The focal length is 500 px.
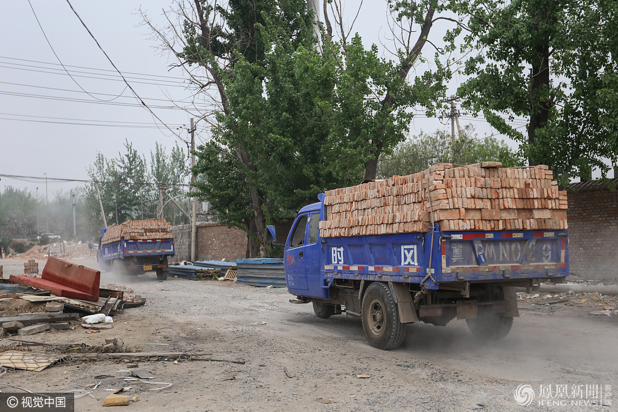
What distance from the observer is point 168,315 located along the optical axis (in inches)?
437

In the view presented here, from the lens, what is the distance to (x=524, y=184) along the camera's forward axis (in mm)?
6812

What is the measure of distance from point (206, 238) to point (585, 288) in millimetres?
22389

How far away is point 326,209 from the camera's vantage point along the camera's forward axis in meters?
9.00

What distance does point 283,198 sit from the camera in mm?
18797

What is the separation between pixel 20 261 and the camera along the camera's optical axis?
130 ft

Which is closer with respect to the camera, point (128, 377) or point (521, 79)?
point (128, 377)

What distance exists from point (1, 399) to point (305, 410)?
3.19 metres

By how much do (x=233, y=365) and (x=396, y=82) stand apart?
12.7 metres

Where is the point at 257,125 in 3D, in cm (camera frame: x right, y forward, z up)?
(-199, 1908, 312)

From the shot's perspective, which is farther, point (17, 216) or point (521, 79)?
point (17, 216)

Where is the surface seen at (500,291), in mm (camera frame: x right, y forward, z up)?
(2825, 7301, -1264)

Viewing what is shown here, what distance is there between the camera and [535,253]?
684 cm

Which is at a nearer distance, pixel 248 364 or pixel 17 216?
pixel 248 364

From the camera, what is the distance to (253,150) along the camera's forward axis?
19328 mm

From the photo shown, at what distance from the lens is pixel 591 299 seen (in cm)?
1160

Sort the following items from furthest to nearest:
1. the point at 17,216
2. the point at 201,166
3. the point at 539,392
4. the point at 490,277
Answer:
1. the point at 17,216
2. the point at 201,166
3. the point at 490,277
4. the point at 539,392

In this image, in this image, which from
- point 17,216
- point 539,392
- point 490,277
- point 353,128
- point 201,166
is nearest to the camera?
point 539,392

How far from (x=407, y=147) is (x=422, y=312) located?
29238 millimetres

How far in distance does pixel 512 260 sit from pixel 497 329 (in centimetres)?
151

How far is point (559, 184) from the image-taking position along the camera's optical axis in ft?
38.8

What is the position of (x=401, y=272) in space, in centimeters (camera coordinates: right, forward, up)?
(130, 693, -94)

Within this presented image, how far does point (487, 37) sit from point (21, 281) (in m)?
12.3
